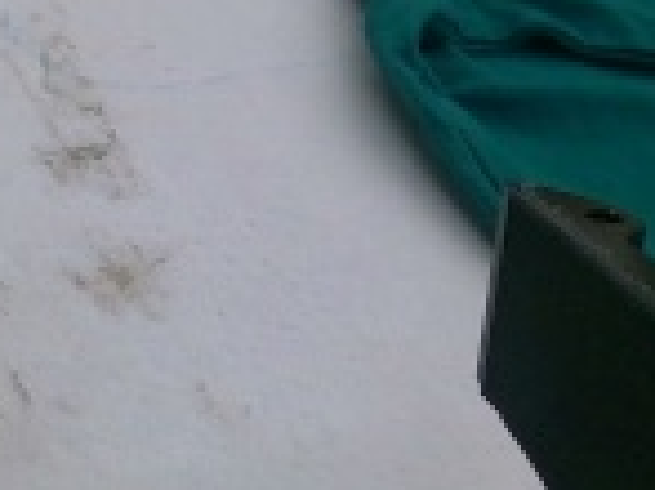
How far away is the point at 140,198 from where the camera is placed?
19.3 cm

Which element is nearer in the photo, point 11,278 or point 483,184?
point 11,278

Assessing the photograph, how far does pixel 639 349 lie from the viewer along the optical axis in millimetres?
86

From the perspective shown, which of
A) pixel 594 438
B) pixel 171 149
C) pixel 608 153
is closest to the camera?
pixel 594 438

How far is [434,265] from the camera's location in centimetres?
19.7

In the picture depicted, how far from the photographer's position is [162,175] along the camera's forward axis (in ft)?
0.657

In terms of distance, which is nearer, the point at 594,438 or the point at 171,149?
the point at 594,438

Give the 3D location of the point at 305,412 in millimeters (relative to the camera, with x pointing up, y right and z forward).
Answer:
(-27, -4, 161)

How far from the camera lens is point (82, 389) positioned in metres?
0.154

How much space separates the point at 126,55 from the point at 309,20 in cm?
5.5

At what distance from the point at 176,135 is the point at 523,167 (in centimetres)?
7.6

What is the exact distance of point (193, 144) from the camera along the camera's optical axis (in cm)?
21.1

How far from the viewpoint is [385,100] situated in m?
0.239

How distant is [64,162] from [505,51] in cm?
12.1

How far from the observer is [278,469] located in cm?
15.1

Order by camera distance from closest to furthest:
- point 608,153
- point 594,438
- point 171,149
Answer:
1. point 594,438
2. point 171,149
3. point 608,153

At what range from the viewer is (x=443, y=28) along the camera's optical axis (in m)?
0.247

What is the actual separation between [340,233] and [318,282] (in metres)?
0.016

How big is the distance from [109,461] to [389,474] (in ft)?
0.144

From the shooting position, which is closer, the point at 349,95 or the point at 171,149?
the point at 171,149

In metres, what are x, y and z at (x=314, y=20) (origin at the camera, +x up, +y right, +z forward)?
(0.060, -0.005, 0.264)

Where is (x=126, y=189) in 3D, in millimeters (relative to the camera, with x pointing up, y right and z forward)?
(11, -41, 195)

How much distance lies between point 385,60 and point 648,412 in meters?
0.157
